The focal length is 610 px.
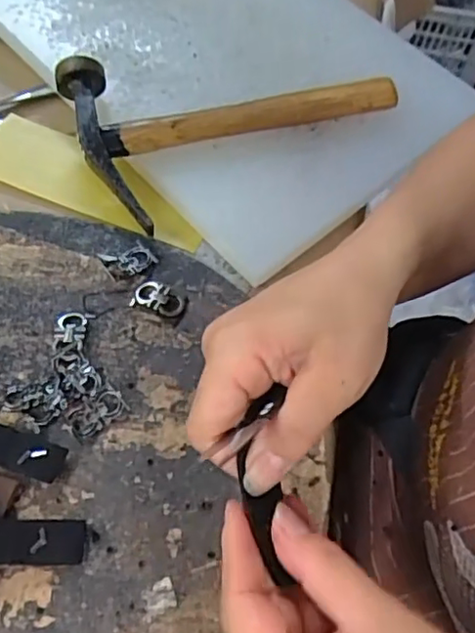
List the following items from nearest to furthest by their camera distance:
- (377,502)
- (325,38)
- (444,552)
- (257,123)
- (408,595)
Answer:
(444,552) → (408,595) → (377,502) → (257,123) → (325,38)

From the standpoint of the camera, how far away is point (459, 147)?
36.2cm

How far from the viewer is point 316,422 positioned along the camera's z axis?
9.67 inches

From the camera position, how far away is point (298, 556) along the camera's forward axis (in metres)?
0.236

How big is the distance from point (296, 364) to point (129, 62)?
12.99 inches

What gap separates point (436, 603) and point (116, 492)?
170mm

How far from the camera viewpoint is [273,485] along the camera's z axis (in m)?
0.253

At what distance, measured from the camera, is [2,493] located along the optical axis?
314 millimetres

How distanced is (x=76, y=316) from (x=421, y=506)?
0.221 meters

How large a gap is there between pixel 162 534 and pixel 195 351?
0.101m

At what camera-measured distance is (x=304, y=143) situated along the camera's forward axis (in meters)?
0.449

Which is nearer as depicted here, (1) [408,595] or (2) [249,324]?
(2) [249,324]

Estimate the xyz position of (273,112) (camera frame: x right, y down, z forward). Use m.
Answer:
(0.026, -0.148, 0.434)

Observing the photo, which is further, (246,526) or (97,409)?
(97,409)

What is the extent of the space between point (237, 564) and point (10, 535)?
0.122 metres

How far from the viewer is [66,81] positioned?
0.424 m

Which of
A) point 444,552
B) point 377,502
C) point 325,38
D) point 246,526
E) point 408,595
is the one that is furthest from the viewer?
point 325,38

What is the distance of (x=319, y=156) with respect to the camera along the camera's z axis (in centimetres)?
44.5

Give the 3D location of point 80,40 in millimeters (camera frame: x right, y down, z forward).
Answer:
(-127, -224, 485)

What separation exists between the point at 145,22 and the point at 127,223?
192mm

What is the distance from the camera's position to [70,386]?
1.125 ft

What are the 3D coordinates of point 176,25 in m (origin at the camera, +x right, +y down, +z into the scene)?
(-0.051, -0.244, 0.498)

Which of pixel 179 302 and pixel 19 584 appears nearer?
pixel 19 584
